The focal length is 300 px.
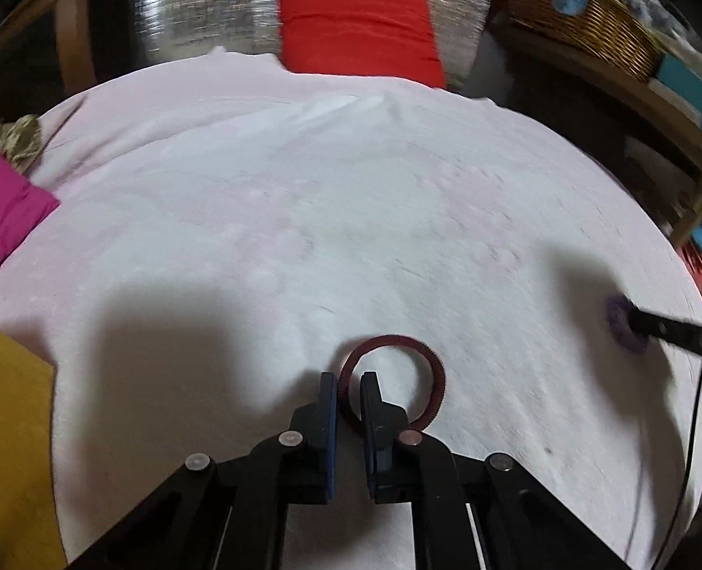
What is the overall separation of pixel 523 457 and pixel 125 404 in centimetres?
18.3

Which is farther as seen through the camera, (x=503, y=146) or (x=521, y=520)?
(x=503, y=146)

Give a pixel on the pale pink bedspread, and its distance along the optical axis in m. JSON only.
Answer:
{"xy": [295, 205], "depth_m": 0.189}

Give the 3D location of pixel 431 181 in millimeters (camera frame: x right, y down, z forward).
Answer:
(64, -83, 222)

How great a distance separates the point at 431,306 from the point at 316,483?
10.9 centimetres

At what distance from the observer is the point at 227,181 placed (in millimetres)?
204

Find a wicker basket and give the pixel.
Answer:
(582, 16)

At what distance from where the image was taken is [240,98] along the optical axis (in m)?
0.32

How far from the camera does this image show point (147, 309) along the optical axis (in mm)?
130

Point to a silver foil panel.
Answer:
[189,16]

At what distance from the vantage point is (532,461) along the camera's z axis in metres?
0.10

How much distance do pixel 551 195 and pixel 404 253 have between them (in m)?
0.21

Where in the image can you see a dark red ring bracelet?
(437, 374)

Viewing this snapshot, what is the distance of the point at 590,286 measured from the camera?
17.4 cm

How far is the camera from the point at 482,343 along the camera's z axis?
14.0 centimetres

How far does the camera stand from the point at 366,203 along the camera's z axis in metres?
0.20

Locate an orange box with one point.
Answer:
[0, 408]

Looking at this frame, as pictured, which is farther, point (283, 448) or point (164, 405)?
point (164, 405)

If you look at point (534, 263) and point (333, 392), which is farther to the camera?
point (534, 263)

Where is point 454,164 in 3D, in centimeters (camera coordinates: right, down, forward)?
(9.5, -11.2, 24.8)

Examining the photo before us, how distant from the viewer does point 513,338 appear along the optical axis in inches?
5.61

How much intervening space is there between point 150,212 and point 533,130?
2.036 feet

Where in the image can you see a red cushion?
(358, 25)
